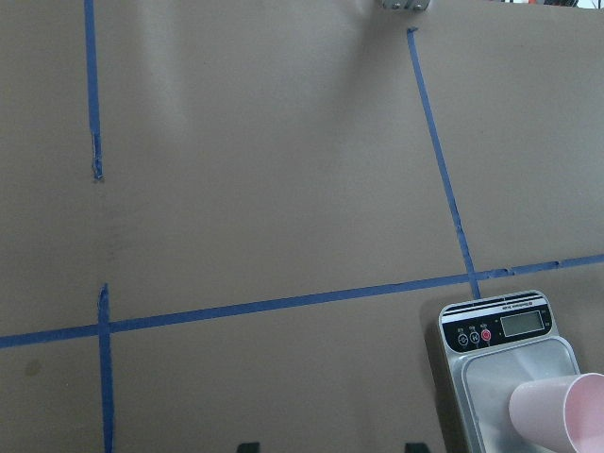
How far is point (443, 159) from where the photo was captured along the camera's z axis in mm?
551

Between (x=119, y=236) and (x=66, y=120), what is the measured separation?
5.34 inches

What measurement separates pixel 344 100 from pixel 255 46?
0.126 m

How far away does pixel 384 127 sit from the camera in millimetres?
543

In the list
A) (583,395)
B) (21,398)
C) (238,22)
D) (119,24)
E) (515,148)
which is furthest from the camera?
(515,148)

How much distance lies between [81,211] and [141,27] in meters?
0.226

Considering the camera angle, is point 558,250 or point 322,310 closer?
point 322,310

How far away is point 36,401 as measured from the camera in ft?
1.237

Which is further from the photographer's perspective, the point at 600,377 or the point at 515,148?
the point at 515,148

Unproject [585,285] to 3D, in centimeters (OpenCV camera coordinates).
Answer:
(35.6, 7.1, 55.1)

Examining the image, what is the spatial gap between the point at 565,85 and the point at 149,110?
1.910ft

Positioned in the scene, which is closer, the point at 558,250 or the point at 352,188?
the point at 352,188

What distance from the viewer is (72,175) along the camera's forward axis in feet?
1.433

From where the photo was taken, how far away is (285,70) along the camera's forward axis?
53.1cm

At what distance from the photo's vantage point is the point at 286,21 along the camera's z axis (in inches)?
21.69

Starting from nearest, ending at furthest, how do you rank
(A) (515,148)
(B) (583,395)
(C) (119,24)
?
1. (B) (583,395)
2. (C) (119,24)
3. (A) (515,148)

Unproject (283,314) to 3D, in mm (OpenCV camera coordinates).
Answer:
(-19, 88, 449)

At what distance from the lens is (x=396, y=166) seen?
532 mm

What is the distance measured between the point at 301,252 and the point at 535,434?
0.281m

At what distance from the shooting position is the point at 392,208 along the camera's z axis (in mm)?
514

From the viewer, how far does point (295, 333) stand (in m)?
0.447

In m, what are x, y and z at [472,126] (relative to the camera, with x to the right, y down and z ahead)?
(0.223, -0.134, 0.577)

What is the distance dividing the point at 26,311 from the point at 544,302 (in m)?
0.540
